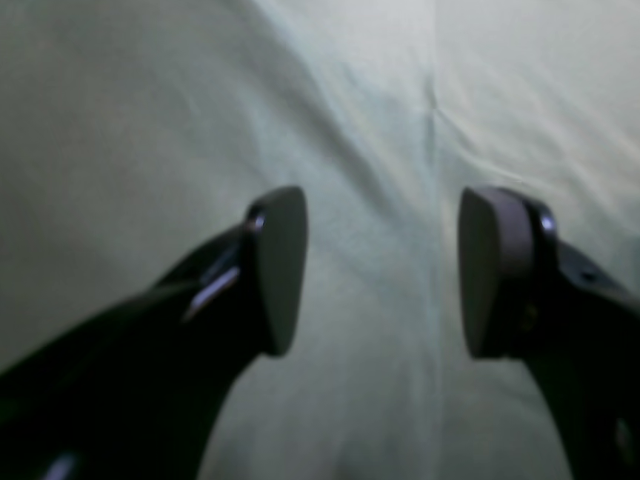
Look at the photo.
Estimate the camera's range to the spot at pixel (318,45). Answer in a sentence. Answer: The picture puts the spot at pixel (318,45) at a depth of 26.3cm.
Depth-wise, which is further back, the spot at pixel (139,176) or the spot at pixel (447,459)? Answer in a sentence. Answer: Depth comparison of the spot at pixel (139,176) and the spot at pixel (447,459): the farther is the spot at pixel (139,176).
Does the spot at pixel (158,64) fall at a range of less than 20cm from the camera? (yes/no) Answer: no
